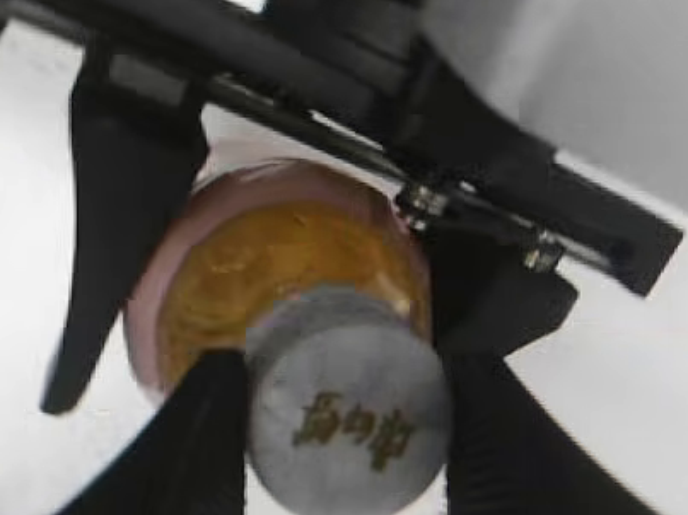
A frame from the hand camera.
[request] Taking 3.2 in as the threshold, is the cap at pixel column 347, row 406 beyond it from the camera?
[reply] yes
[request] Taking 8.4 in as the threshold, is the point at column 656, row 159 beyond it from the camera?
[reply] no
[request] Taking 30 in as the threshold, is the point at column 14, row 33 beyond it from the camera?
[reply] no
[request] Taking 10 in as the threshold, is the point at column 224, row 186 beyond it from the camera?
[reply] no
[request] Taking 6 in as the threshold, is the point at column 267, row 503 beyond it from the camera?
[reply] yes
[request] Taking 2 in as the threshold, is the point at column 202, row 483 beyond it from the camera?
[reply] yes
